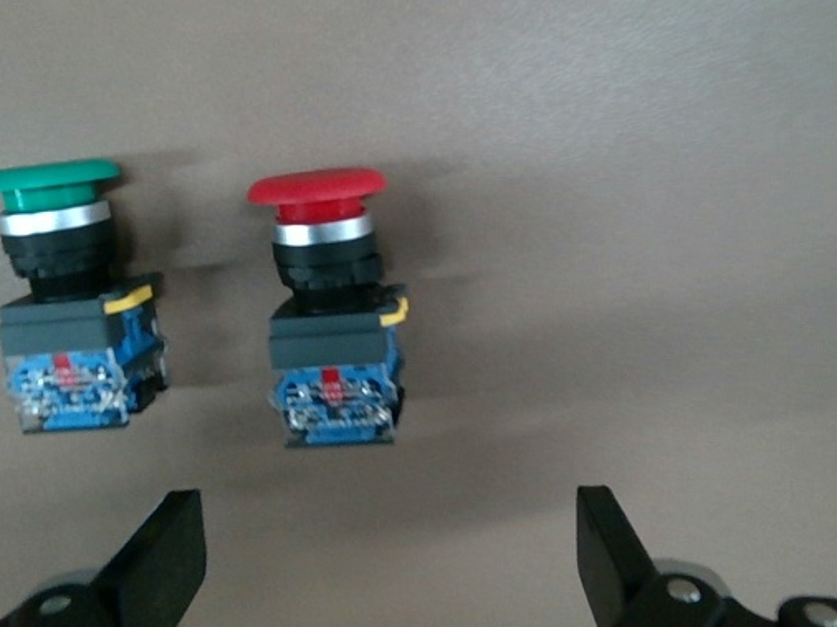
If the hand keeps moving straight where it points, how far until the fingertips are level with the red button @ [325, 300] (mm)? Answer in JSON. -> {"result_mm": 28}
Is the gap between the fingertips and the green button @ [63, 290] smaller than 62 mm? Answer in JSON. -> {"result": false}
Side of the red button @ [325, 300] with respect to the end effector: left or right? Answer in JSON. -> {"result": "left"}
